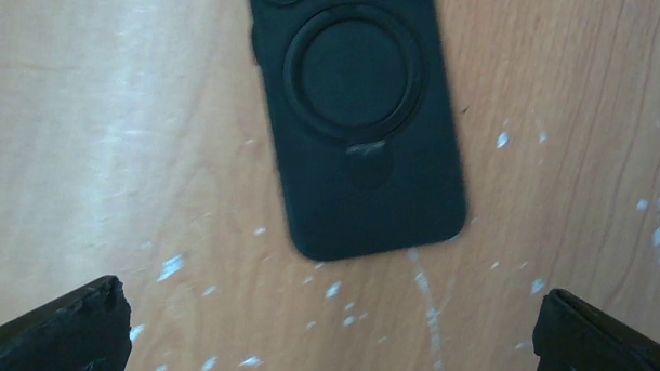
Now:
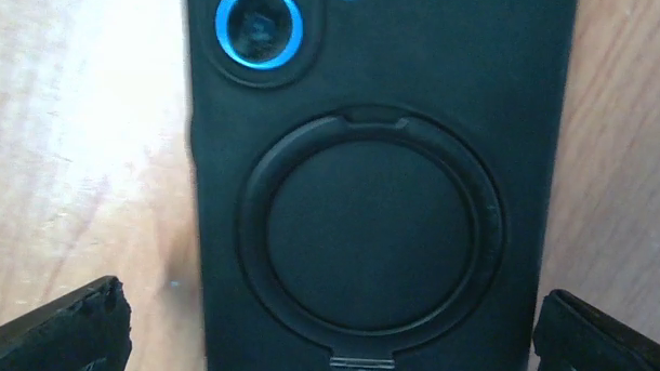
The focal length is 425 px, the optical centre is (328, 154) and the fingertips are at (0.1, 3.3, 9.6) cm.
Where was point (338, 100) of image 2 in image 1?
[325, 3]
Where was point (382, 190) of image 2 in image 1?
[356, 45]
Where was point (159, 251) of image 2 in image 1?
[238, 121]
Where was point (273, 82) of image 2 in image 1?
[292, 0]
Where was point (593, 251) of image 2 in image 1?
[476, 72]
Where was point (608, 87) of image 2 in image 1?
out of view
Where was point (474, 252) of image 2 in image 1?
[408, 68]
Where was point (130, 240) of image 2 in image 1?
[221, 116]
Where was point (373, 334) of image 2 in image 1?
[369, 128]
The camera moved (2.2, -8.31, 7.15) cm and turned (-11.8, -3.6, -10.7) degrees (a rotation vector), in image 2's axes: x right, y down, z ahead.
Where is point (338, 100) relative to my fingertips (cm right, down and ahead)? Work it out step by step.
Same point in image 1: (325, 3)
Lens distortion: small
Without the rotation = (325, 3) rotated by (11.8, 3.6, 10.7) degrees = (393, -100)
Disparity in y = -100 − 100 = -200 px
Pixels from centre = -100 − 154 = -254 px
Depth = (focal length × move down − pixels from centre × move ahead) / disparity = (425 × (-8.31) − (-254) × 7.15) / (-200) = (-3531.75 − (-1816.1)) / (-200) = -1715.65 / (-200) = 8.6 cm
Right of the camera = (x − centre x) × depth / focal length = (338 − 328) × 8.6 / 425 = 0.2 cm
Down from the camera = (y − centre y) × depth / focal length = (100 − 154) × 8.6 / 425 = -1.1 cm
Offset = (right, down, depth) − fingertips = (0.2, -1.1, 8.6) − (0.1, 3.3, 9.6) = (0.1, -4.4, -1.0) cm
If I closed now, would that point be between the fingertips? no
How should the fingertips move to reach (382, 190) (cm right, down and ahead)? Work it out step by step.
Same point in image 1: (356, 45)
Lens distortion: small
Without the rotation = (356, 45) rotated by (11.8, 3.6, 10.7) degrees = (416, -45)
Disparity in y = -45 − 190 = -235 px
Pixels from centre = -45 − 154 = -199 px
Depth = (focal length × move down − pixels from centre × move ahead) / disparity = (425 × (-8.31) − (-199) × 7.15) / (-235) = (-3531.75 − (-1422.85)) / (-235) = -2108.9 / (-235) = 9.0 cm
Right of the camera = (x − centre x) × depth / focal length = (382 − 328) × 9.0 / 425 = 1.1 cm
Down from the camera = (y − centre y) × depth / focal length = (190 − 154) × 9.0 / 425 = 0.8 cm
Offset = (right, down, depth) − fingertips = (1.1, 0.8, 9.0) − (0.1, 3.3, 9.6) = (1.0, -2.5, -0.6) cm
If I closed now, would that point be between the fingertips? no
